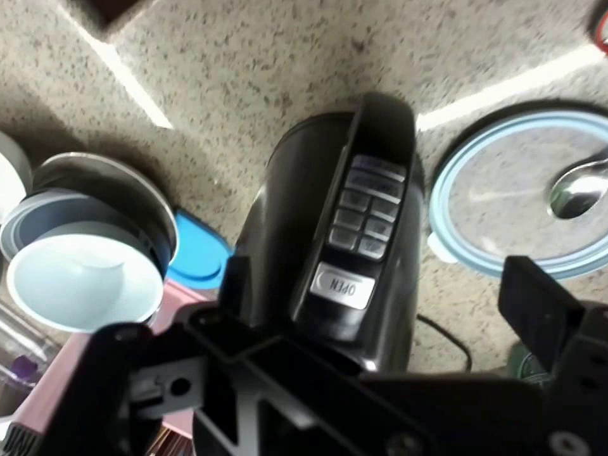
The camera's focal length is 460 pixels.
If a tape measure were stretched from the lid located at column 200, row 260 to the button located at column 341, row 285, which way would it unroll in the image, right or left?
right
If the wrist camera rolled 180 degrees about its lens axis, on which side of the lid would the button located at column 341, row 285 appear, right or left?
left
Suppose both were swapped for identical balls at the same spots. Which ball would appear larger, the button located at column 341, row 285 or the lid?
the button
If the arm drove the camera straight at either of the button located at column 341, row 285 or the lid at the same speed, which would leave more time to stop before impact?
the lid
